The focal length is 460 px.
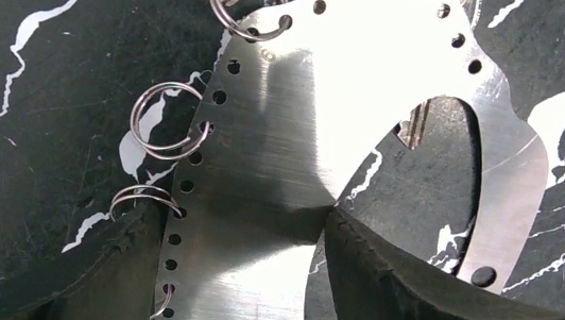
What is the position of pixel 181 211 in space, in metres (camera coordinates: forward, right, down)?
(0.142, -0.032, 0.016)

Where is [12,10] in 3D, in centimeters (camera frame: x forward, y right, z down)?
(12.3, -7.6, -4.2)

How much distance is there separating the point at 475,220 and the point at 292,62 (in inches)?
3.20

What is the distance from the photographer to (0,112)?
0.434 feet

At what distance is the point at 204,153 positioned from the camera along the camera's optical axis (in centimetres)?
13.5

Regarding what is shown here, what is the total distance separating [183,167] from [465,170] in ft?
0.291

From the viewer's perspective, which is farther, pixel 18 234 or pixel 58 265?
pixel 18 234

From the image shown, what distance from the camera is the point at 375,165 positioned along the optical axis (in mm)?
147

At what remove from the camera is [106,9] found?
12.5 cm

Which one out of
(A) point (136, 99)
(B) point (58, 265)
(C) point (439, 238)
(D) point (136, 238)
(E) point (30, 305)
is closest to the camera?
(E) point (30, 305)

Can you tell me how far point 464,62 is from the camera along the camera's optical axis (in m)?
0.134

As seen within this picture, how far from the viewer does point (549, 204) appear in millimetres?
156

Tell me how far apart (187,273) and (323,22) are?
8.9 cm

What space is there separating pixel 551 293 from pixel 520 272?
0.051 ft

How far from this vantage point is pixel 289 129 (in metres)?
0.136

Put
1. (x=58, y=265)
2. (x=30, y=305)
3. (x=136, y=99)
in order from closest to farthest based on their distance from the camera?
(x=30, y=305) < (x=58, y=265) < (x=136, y=99)

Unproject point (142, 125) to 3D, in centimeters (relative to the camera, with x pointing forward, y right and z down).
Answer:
(13.7, -4.3, -1.0)

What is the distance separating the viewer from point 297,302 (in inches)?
6.26

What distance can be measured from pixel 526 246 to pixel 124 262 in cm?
13.2

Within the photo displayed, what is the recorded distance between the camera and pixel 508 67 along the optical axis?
140 mm

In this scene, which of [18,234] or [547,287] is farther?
[547,287]

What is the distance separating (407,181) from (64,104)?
0.109 m

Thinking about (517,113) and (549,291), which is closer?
(517,113)
